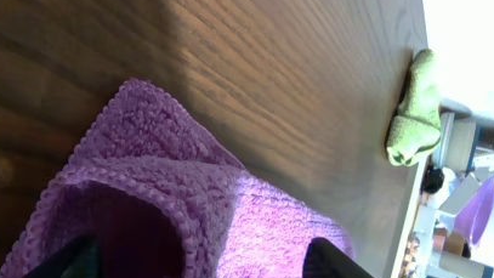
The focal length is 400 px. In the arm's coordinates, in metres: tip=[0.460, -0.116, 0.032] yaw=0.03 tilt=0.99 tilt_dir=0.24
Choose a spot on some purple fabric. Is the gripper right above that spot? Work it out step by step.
Purple fabric: at (141, 149)
Going straight down, the gripper lands at: (108, 217)
Offset right in the picture: about 0.018 m
Offset up in the picture: about 0.013 m
Picture right, in the arm's axes = (cos(yaw), sin(yaw)) = (cos(0.03), sin(0.03)) = (1.000, 0.030)
Picture up, in the arm's axes = (-sin(yaw), cos(yaw)) = (-0.030, 1.000)
Move = offset right * picture right + offset up * picture up = 0.018 * (1.000, 0.030) + 0.013 * (-0.030, 1.000) = (0.018, 0.014) m
Target = tip + move = (0.460, -0.116) + (0.018, 0.014) = (0.478, -0.102) m
Length of the move = sqrt(0.018^2 + 0.014^2) = 0.023 m
Lined up (within 0.02 m)? 0.023 >= 0.02, so no
